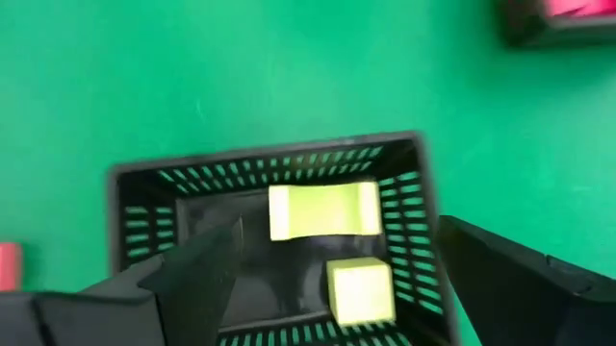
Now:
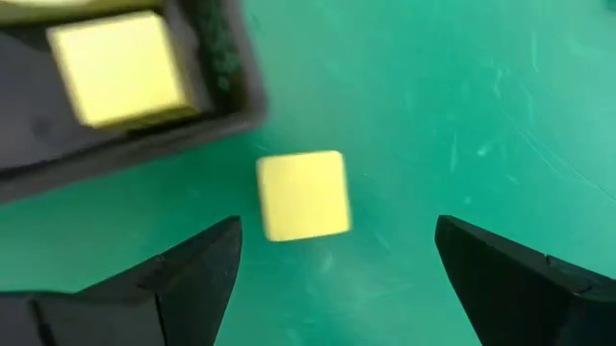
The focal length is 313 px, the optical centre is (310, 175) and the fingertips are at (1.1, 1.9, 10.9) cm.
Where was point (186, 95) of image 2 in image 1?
[393, 313]
